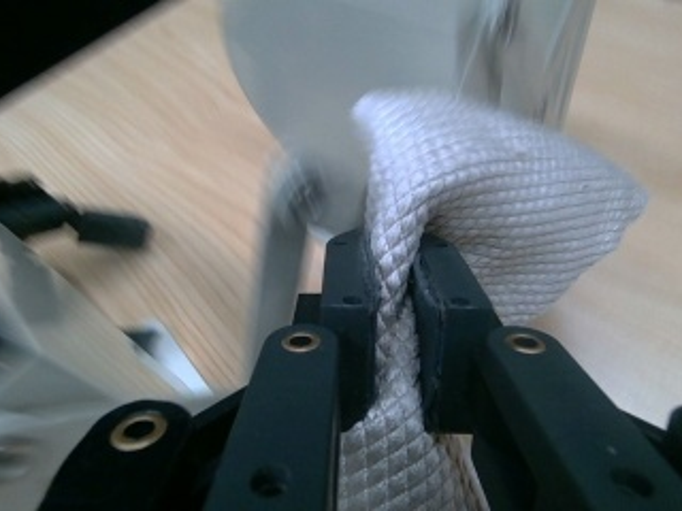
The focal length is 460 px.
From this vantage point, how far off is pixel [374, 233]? approx. 10.0 centimetres
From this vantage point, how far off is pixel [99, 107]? approx. 39.1 centimetres
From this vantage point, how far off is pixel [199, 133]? approx. 34.5 centimetres
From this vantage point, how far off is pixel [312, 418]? approx. 5.7 centimetres
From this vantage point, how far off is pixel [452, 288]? approx. 8.2 centimetres
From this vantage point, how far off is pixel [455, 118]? approx. 11.9 centimetres
